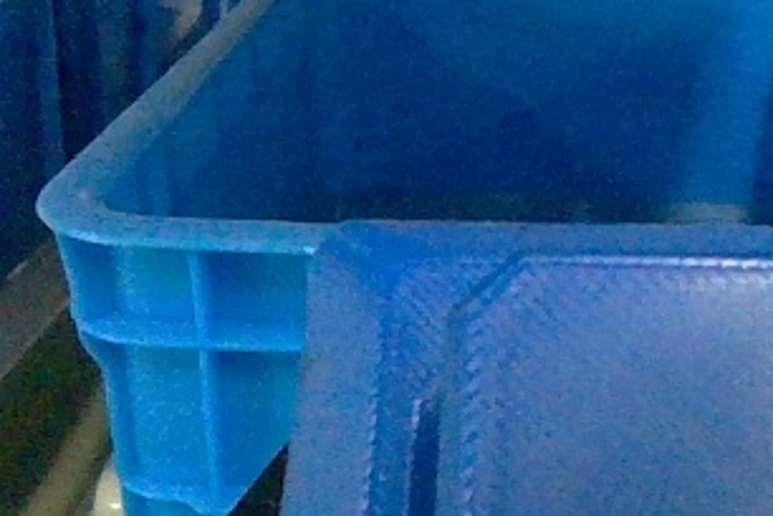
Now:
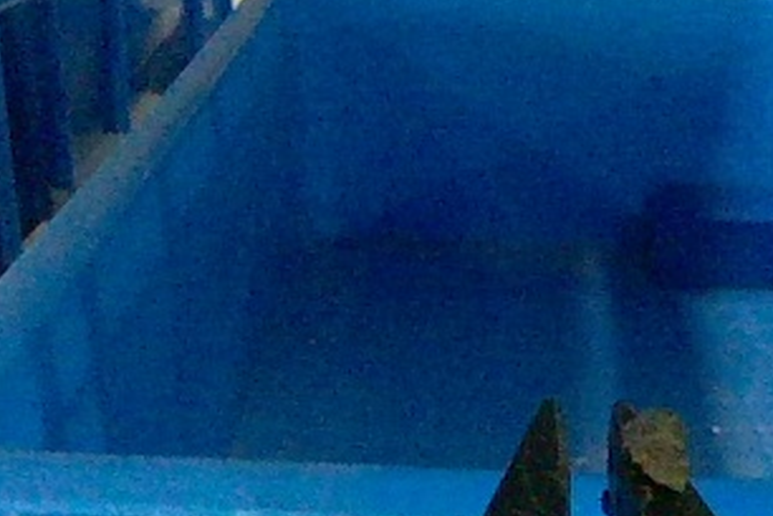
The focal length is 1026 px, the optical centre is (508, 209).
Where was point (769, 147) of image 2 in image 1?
[740, 110]
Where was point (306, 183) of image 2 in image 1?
[323, 143]
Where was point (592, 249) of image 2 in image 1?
[581, 204]
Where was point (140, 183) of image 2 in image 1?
[201, 82]
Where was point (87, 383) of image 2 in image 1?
hidden
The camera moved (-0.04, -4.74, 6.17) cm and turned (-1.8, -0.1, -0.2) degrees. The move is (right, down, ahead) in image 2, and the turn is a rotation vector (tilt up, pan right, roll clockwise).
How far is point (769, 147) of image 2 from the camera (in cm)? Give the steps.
Match in image 1: (740, 110)
Lens distortion: small
With the camera's turn undone = (740, 110) rotated by (1.8, 0.1, 0.2) degrees = (743, 78)
Parallax in y = 78 - 147 = -69 px
Pixels from centre = 78 - 209 = -131 px
Depth = (focal length * move down - pixels from centre * move ahead) / parallax = (1026 * (-4.74) - (-131) * 6.17) / (-69) = (-4863.24 - (-808.27)) / (-69) = -4054.97 / (-69) = 58.8 cm
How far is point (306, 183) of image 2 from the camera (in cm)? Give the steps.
Match in image 1: (323, 143)
Lens distortion: small
With the camera's turn undone = (323, 143) rotated by (1.8, 0.1, 0.2) degrees = (325, 110)
Parallax in y = 110 - 183 = -73 px
Pixels from centre = 110 - 209 = -99 px
Depth = (focal length * move down - pixels from centre * move ahead) / parallax = (1026 * (-4.74) - (-99) * 6.17) / (-73) = (-4863.24 - (-610.83)) / (-73) = -4252.41 / (-73) = 58.3 cm
